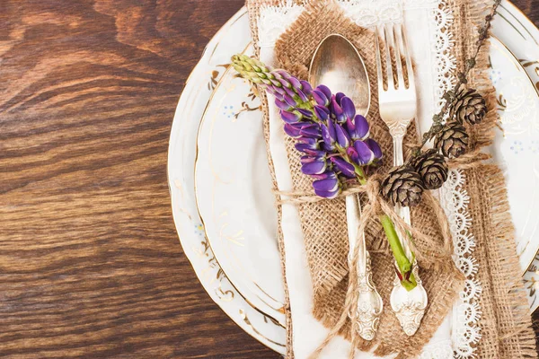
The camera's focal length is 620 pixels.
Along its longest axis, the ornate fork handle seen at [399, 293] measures 138 millimeters.
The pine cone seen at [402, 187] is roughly 25 millimeters across.
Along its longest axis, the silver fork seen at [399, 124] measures 207 millimeters.
